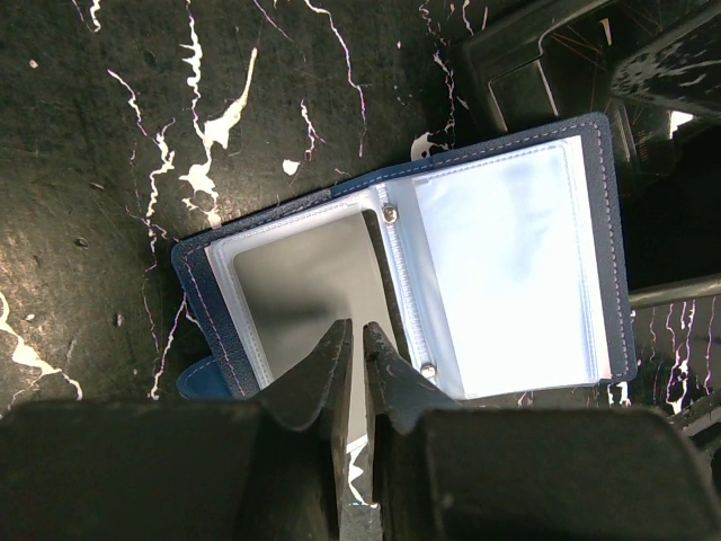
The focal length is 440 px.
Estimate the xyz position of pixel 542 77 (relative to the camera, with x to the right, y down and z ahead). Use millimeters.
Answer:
(67, -74, 163)

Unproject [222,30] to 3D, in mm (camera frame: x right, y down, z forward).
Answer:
(-44, -77, 138)

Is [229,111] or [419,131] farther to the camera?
[419,131]

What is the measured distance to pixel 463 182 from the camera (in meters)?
0.153

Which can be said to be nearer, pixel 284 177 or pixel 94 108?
pixel 94 108

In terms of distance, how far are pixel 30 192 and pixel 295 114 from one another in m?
0.083

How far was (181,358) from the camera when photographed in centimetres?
14.8

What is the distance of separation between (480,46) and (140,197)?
13.3 centimetres

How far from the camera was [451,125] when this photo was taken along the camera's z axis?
182 millimetres

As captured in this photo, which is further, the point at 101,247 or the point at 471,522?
the point at 101,247

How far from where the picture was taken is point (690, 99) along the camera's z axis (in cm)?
14.4

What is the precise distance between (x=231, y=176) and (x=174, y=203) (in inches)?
0.80

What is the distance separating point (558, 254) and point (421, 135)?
0.229 feet

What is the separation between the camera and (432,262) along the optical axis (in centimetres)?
16.2

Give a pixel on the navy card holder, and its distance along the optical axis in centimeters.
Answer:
(406, 271), 16.6 centimeters

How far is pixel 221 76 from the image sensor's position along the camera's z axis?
0.140m

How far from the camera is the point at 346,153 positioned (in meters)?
0.163

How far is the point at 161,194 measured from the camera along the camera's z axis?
0.138 m
